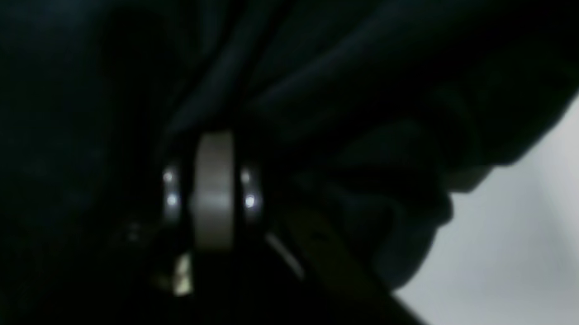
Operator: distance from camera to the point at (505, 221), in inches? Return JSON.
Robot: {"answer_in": 6.2}
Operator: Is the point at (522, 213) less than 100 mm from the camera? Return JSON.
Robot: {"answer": false}
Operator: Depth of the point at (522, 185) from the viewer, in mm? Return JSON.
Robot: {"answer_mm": 160}
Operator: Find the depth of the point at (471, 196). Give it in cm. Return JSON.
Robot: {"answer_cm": 15.8}
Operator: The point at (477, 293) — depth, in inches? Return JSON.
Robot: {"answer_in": 6.0}
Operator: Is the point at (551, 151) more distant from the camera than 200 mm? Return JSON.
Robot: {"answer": false}
